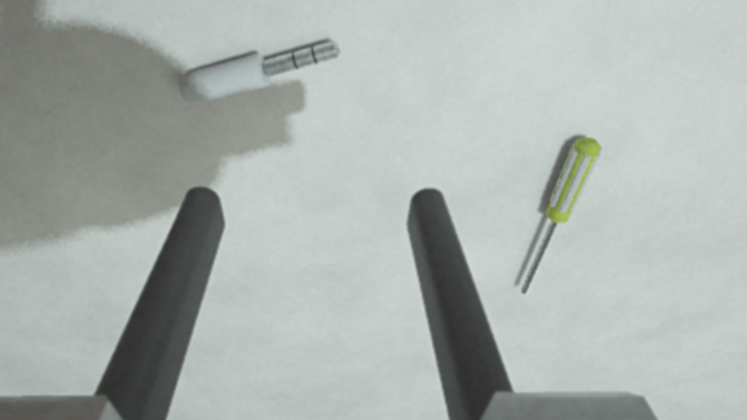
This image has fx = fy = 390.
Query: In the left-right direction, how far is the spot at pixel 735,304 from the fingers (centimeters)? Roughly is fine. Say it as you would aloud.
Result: right: twenty-six centimetres
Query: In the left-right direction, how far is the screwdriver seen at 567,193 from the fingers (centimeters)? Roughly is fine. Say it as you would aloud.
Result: right: eleven centimetres
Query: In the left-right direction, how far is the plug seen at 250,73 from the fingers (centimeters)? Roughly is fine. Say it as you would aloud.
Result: left: three centimetres
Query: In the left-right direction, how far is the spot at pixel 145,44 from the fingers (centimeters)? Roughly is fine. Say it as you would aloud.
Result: left: seven centimetres
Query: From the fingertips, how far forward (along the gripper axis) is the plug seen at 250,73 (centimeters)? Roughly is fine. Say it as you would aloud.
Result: seven centimetres
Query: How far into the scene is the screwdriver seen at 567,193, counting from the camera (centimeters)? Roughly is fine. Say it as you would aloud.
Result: eighteen centimetres
